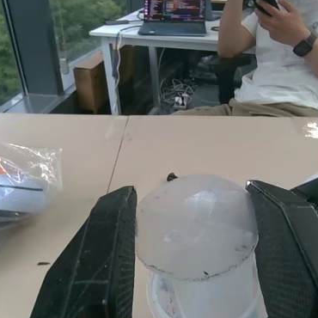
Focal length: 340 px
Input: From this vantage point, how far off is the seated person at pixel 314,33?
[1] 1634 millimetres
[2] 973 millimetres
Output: [2] 973 millimetres
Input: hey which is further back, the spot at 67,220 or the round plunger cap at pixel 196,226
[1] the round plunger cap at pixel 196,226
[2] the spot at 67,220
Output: [2] the spot at 67,220
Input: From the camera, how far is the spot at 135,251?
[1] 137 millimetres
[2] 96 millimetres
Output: [2] 96 millimetres
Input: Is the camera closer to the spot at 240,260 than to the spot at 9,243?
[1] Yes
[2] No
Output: [1] Yes
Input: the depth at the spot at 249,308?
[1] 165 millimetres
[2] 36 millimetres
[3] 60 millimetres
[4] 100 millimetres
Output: [4] 100 millimetres
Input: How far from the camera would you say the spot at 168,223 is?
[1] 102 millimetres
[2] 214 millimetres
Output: [1] 102 millimetres
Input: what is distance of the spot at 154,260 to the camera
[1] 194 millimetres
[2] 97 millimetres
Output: [2] 97 millimetres
